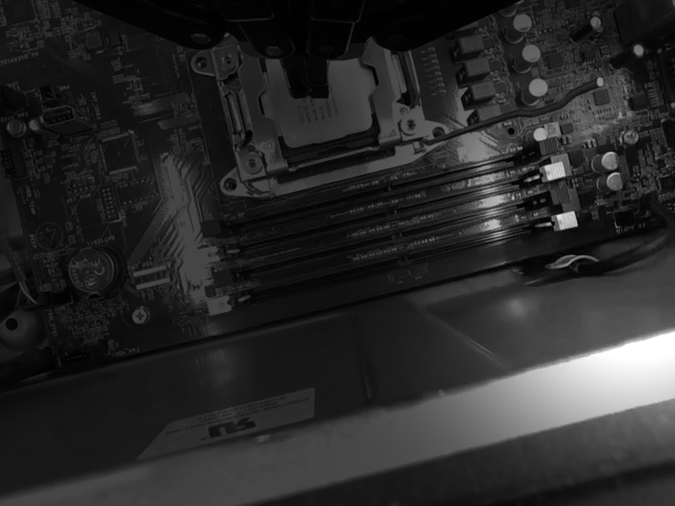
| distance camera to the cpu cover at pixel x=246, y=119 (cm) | 18 |
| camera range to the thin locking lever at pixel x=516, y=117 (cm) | 18 |
